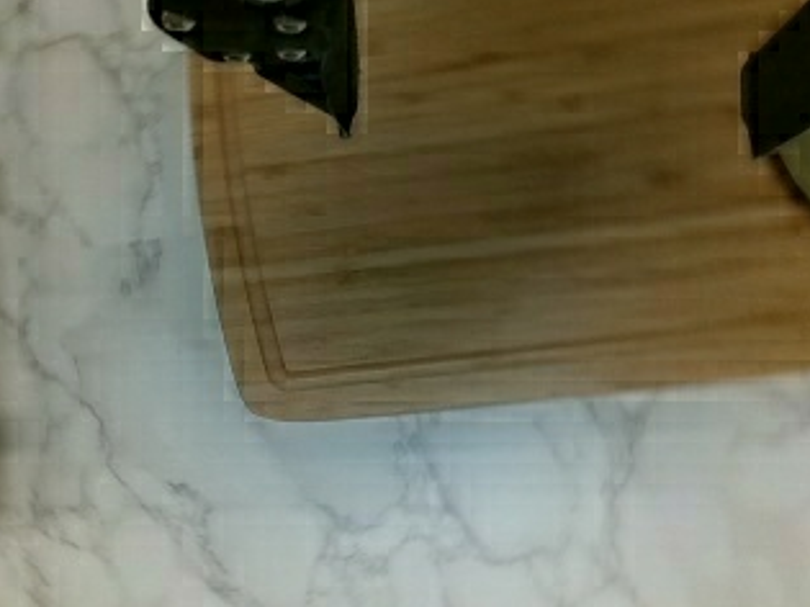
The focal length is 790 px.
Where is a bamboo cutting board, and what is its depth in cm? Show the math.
Pixel: (551, 248)
Endpoints: (204, 220), (772, 162)
Span in the image = √((772 - 204)² + (220 - 162)²) = 571 px
True span ≈ 27.7 cm
Depth = focal length · true span / span in the image = 790 · 27.7 / 571 = 38.3 cm
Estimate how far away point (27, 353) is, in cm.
40.3
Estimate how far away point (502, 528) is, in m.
0.370
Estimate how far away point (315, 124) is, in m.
0.397
